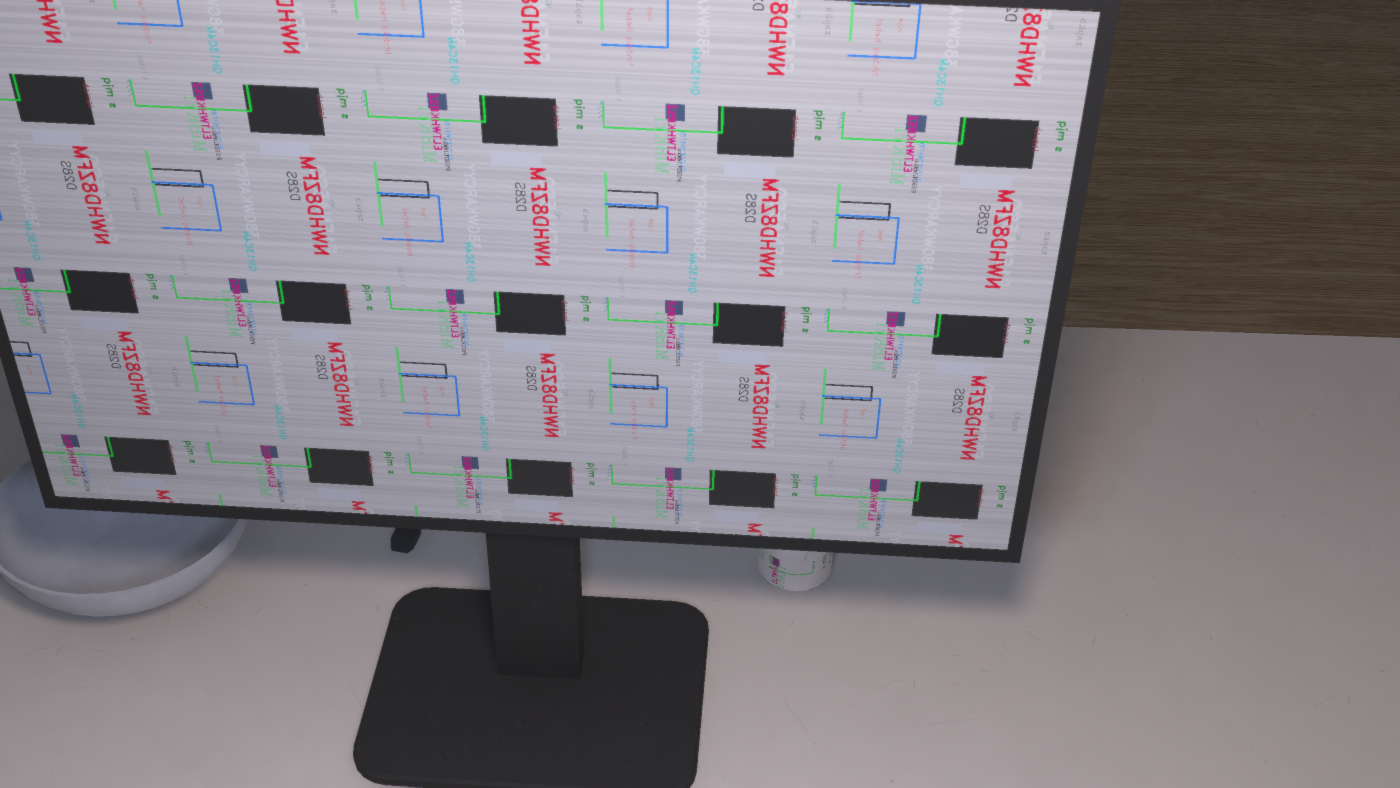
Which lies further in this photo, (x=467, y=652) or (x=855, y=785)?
(x=467, y=652)

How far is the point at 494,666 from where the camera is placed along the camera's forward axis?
1156mm

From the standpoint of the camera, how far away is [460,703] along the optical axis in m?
1.13

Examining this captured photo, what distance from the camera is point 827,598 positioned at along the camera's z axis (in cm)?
122.4

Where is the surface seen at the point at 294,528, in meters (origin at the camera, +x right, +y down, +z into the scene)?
(-0.299, 0.099, 1.272)

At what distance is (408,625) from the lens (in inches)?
46.61

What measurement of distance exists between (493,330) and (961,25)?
308 millimetres

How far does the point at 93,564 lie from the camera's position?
123.4 centimetres

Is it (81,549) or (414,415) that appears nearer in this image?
(414,415)

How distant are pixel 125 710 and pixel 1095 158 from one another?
96.34 inches

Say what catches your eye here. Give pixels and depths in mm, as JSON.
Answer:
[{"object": "plug", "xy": [404, 539], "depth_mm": 1253}]

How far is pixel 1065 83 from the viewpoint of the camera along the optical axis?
0.84 meters

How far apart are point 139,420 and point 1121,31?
2976mm

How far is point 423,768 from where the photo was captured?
3.569ft

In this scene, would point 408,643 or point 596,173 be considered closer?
point 596,173

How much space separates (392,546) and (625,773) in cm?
27.2

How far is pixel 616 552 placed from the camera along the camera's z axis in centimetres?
125.7

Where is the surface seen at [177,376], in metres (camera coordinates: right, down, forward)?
(-0.301, -0.010, 0.995)
